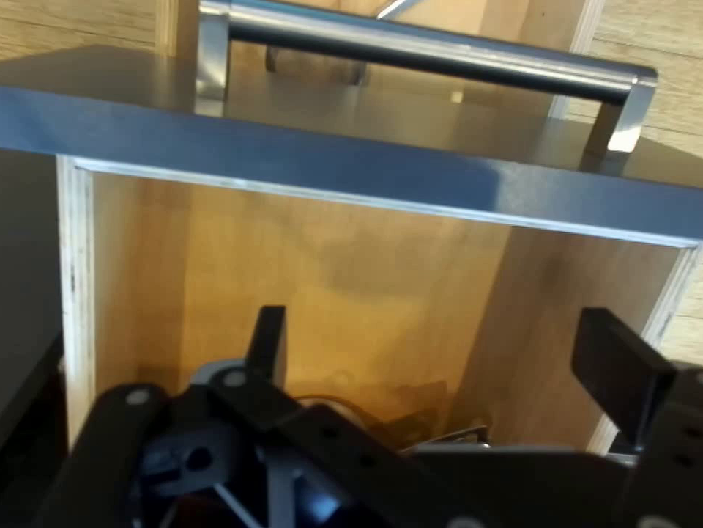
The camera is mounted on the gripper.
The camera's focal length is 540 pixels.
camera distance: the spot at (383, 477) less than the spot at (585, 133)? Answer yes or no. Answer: Yes.
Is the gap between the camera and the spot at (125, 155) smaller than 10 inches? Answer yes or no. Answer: Yes.
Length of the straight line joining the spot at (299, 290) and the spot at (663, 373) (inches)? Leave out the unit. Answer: 8.7
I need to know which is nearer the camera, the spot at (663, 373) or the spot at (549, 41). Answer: spot at (663, 373)
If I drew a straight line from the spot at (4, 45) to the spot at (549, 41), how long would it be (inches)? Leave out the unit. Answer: 38.9
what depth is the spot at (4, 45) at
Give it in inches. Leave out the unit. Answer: 36.0
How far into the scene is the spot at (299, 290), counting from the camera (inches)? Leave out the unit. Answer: 12.7
